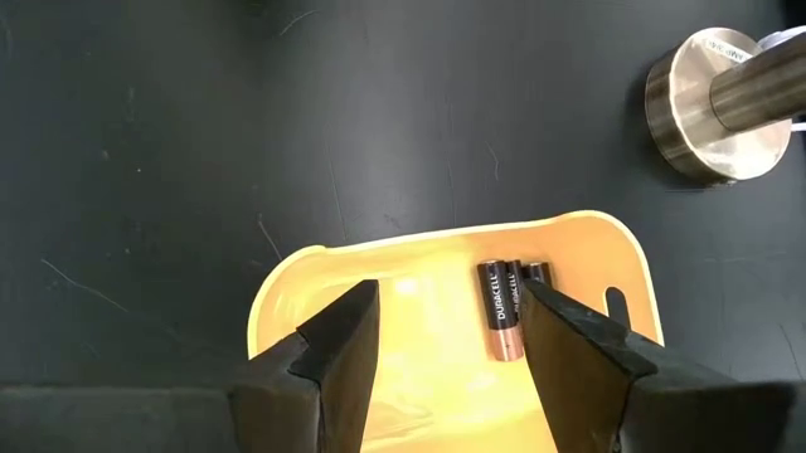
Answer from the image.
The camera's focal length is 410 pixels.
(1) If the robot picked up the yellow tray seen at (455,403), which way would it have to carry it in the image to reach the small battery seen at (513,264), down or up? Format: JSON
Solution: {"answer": "up"}
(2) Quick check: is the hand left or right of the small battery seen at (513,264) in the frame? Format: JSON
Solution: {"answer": "left"}
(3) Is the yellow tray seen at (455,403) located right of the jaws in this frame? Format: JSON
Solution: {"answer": true}
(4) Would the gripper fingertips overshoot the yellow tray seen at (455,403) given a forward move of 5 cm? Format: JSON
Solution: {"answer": false}
